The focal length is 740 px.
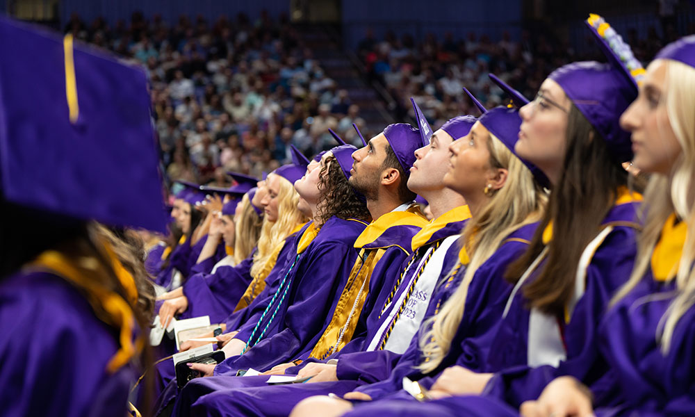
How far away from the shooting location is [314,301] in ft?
12.4

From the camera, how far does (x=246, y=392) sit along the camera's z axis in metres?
2.87

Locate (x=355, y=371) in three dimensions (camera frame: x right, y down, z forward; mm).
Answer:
(30, 615, 2805)

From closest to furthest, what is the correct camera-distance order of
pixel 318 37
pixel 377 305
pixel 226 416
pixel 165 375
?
1. pixel 226 416
2. pixel 377 305
3. pixel 165 375
4. pixel 318 37

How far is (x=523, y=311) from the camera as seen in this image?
2.11 metres

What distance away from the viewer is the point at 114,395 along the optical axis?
140cm

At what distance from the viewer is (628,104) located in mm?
2137

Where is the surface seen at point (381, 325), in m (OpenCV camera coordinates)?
(0.14, 0.49, 3.12)

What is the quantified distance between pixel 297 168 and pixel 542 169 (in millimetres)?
3450

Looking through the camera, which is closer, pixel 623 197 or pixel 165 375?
pixel 623 197

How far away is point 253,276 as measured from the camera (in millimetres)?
5465

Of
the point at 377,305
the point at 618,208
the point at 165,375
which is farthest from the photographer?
the point at 165,375

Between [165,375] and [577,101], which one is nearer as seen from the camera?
[577,101]

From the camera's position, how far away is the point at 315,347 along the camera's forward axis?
3613 millimetres

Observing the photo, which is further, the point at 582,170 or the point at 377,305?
the point at 377,305

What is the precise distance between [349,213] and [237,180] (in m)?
2.90

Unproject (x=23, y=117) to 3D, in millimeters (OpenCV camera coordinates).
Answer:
(-573, -162, 1313)

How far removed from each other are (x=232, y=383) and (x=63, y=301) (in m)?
1.86

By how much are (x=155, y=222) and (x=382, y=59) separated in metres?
17.5

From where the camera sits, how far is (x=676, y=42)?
1.89 metres

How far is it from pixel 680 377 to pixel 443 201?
1.75m

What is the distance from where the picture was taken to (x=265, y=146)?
1390 cm

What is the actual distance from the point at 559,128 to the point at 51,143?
139 centimetres
